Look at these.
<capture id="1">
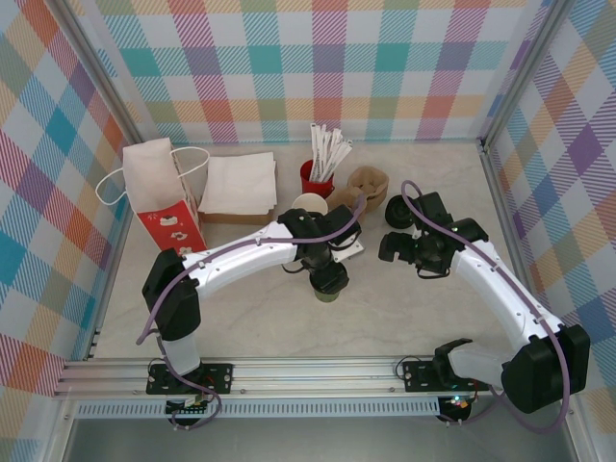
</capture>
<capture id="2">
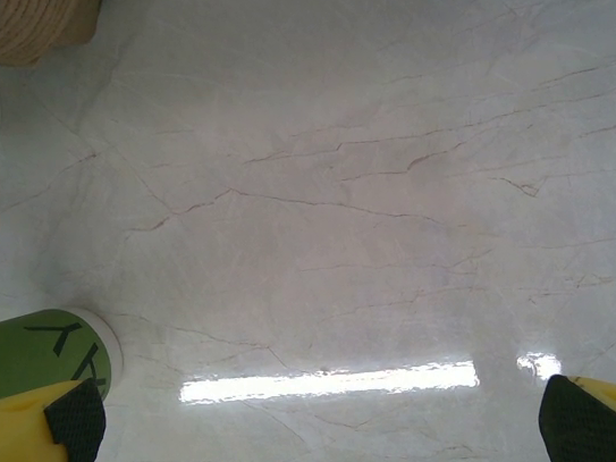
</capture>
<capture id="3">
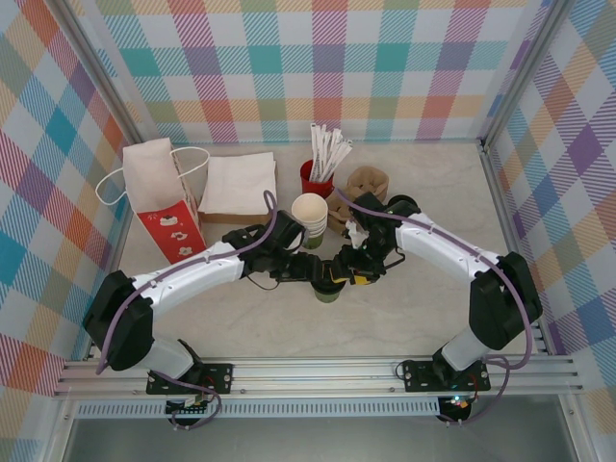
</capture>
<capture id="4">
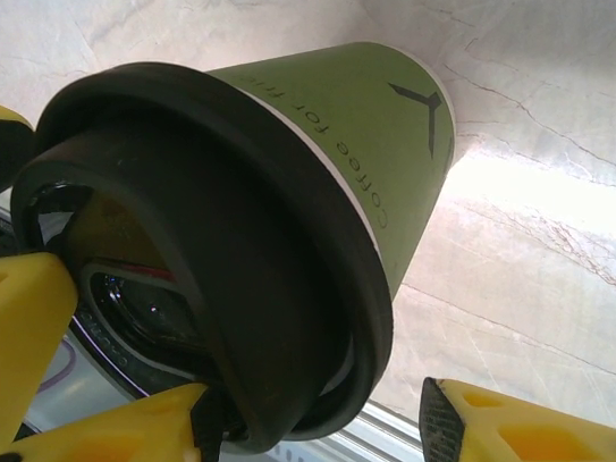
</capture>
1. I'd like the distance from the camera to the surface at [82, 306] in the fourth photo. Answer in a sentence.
From the lens, the surface at [82, 306] in the fourth photo is about 104 mm away.
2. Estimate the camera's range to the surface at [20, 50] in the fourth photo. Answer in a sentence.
The distance from the camera to the surface at [20, 50] in the fourth photo comes out to 268 mm.
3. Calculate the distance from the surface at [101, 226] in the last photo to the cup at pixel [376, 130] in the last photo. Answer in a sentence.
Measured in 3D, the distance from the surface at [101, 226] in the last photo to the cup at pixel [376, 130] in the last photo is 58 mm.
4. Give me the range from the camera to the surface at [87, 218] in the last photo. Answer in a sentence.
From the lens, the surface at [87, 218] in the last photo is about 86 mm away.
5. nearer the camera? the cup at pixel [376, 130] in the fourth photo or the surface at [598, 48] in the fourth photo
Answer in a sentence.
Between the surface at [598, 48] in the fourth photo and the cup at pixel [376, 130] in the fourth photo, the nearer to the camera turns out to be the cup at pixel [376, 130] in the fourth photo.
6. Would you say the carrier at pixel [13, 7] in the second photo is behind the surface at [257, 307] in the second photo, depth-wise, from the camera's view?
no
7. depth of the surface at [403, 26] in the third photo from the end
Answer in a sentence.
The camera is separated from the surface at [403, 26] in the third photo from the end by 202 mm.
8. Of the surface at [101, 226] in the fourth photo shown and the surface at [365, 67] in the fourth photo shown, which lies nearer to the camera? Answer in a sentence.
Out of the surface at [101, 226] in the fourth photo shown and the surface at [365, 67] in the fourth photo shown, closest to the camera is the surface at [101, 226] in the fourth photo shown.
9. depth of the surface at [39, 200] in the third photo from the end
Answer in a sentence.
Seen from the camera, the surface at [39, 200] in the third photo from the end lies at a depth of 260 mm.
